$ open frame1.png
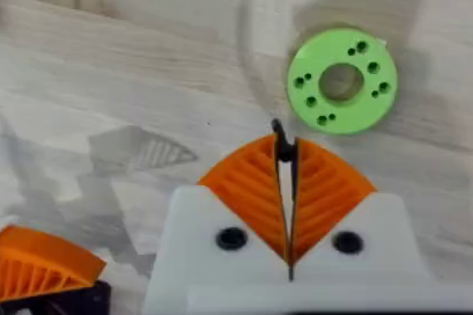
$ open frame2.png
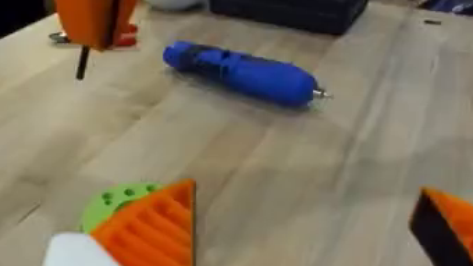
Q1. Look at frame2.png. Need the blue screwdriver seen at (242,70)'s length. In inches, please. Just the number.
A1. 8.5

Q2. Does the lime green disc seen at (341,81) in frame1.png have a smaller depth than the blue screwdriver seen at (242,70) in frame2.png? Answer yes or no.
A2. yes

